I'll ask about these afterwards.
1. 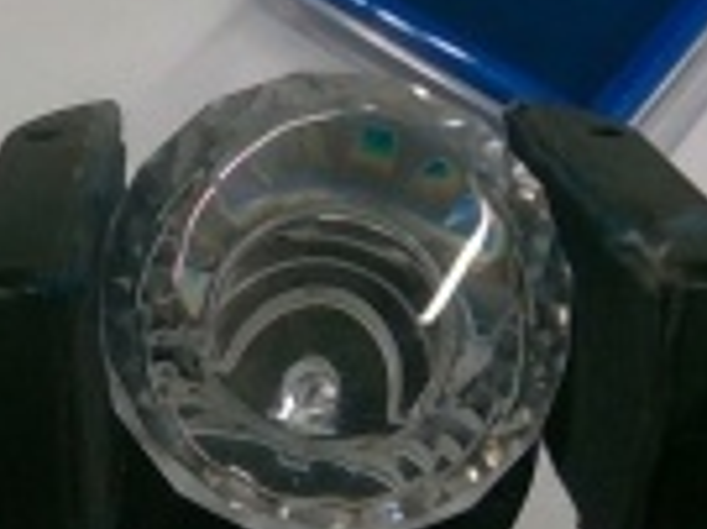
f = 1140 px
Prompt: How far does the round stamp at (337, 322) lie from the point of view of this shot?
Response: approximately 0.098 meters

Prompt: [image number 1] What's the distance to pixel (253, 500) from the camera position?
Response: approximately 0.087 meters

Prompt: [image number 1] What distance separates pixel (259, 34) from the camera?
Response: approximately 0.255 meters

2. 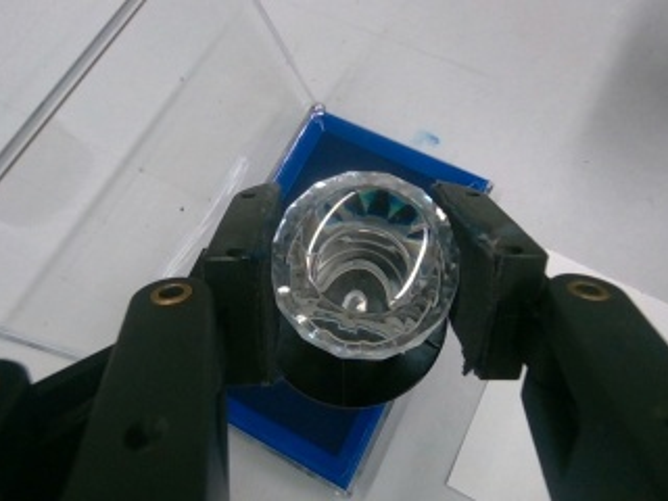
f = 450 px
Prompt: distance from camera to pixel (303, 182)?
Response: approximately 0.194 meters

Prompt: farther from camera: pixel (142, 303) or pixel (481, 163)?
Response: pixel (481, 163)

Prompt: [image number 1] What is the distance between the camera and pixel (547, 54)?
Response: approximately 0.233 meters

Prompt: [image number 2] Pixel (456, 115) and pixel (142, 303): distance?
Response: approximately 0.186 meters

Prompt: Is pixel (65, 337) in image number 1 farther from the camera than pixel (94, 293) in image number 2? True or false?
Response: false

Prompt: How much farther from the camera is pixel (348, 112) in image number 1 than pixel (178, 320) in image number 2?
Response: 0.029 meters

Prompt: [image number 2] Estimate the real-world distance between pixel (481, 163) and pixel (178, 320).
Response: approximately 0.176 meters

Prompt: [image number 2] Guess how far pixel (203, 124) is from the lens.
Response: approximately 0.222 meters

